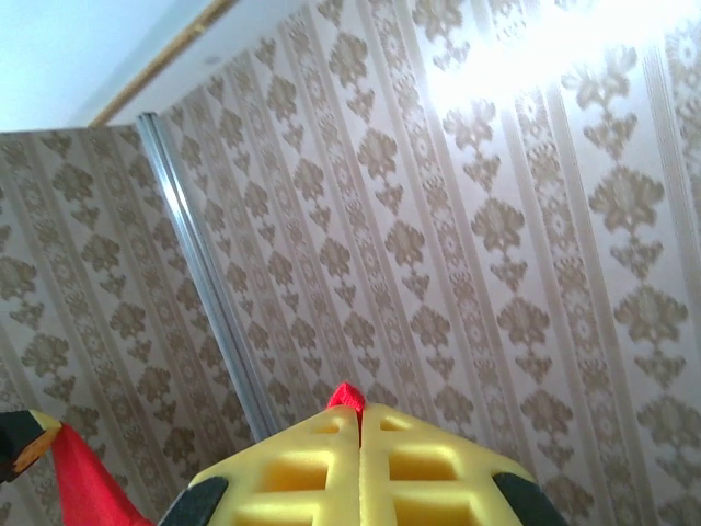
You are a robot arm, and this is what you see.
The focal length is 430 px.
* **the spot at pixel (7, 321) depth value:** 670 millimeters
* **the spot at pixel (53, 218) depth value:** 737 millimeters
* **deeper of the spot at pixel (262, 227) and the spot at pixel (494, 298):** The spot at pixel (262, 227)
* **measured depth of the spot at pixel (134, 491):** 777 millimeters
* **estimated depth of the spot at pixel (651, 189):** 438 millimeters
